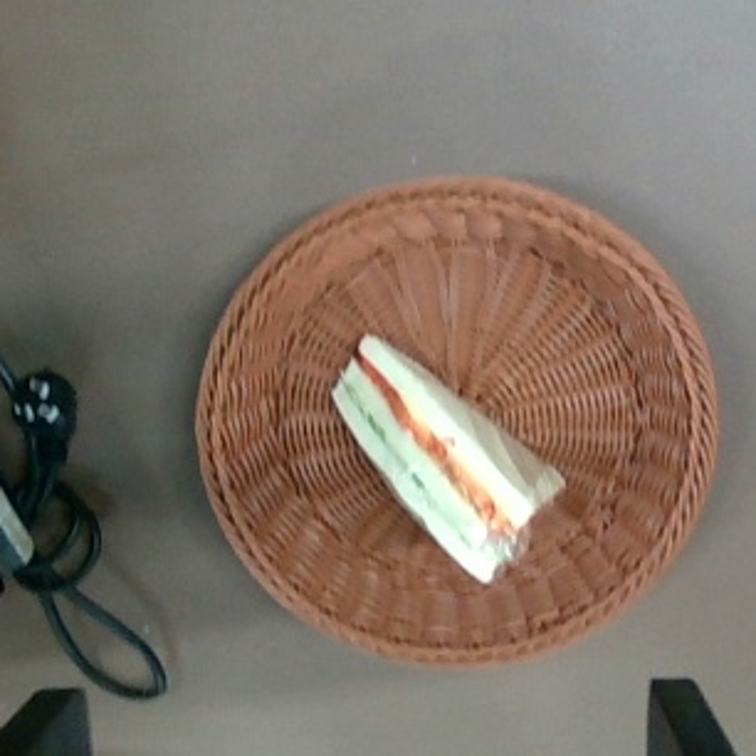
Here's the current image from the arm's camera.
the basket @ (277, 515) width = 29 cm
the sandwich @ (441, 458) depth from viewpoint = 50 cm
